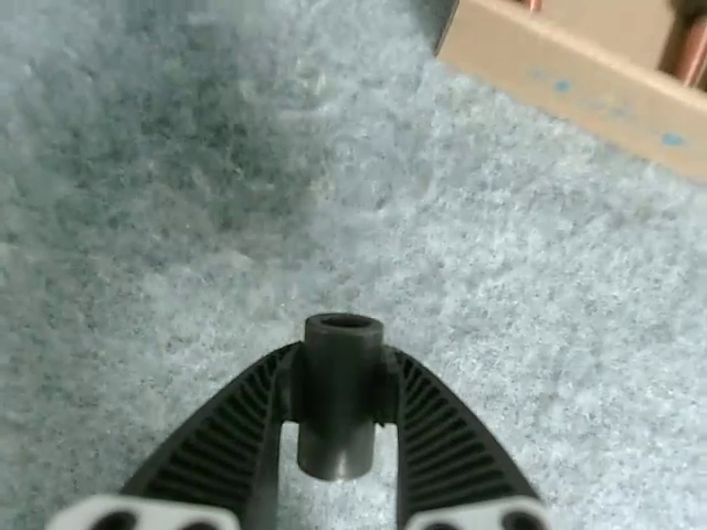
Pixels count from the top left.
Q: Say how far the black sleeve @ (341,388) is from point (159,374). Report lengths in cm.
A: I'd say 11.6 cm.
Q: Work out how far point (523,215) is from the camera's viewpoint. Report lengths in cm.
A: It's about 20.6 cm away.
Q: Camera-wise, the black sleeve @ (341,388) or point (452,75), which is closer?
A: the black sleeve @ (341,388)
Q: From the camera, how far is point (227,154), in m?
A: Somewhere near 0.202 m.
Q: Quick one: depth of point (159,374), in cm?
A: Depth: 20.0 cm.
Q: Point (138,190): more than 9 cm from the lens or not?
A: yes
